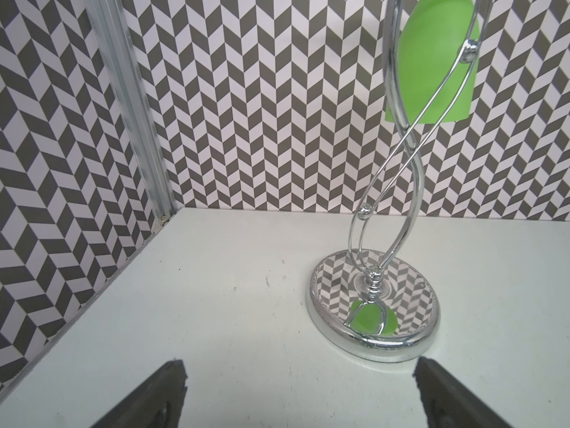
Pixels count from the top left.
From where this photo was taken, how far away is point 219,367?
22.1 centimeters
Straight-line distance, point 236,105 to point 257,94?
4.0 centimeters
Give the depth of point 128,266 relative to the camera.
34.2 centimeters
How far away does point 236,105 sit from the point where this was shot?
42.2 centimeters
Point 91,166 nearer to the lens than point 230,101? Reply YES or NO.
YES
